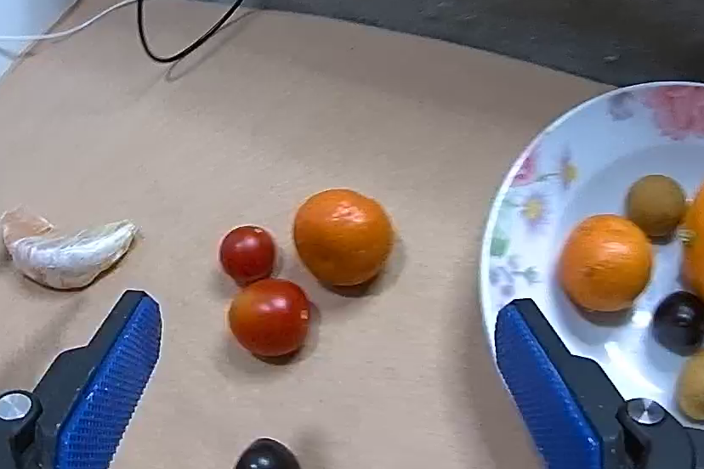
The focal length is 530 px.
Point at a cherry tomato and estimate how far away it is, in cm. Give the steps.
Location: (269, 316)
Opposite edges: (228, 318), (309, 318)
Span in pixels = 309 − 228 = 81 px
Real span ≈ 3.2 cm
Distance = focal length × real span ÷ span in pixels = 530 × 3.2 ÷ 81 = 20.9 cm
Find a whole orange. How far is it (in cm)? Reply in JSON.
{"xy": [604, 262], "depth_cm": 15.9}
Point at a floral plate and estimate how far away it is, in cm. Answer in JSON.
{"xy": [553, 170], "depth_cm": 20.0}
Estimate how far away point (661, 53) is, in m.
0.214
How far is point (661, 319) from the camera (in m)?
0.155
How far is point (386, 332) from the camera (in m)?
0.201
